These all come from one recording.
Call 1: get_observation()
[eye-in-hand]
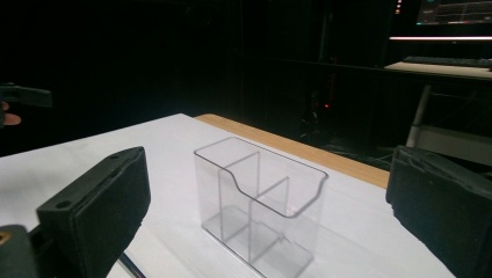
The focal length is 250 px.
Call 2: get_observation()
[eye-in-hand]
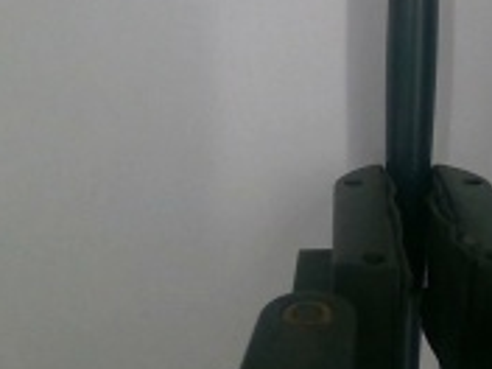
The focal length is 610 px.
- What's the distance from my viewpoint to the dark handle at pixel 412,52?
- 0.08 metres
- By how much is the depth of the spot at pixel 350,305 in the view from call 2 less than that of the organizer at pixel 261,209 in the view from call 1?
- 0.15 metres
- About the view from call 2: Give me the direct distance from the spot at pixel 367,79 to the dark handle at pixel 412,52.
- 0.03 metres
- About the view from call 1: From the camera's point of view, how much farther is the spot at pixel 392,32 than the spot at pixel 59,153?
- 0.94 metres
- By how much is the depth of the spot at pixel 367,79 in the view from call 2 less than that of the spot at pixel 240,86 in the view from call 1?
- 1.51 metres
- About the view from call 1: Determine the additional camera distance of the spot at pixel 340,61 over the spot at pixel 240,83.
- 0.32 metres
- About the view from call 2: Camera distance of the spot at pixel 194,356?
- 0.13 metres
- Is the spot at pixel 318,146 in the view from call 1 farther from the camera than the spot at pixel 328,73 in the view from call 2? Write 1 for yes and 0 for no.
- 1
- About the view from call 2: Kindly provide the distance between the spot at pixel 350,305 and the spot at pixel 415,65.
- 0.04 metres
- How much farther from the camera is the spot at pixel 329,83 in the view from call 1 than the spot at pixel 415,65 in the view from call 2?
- 1.96 metres
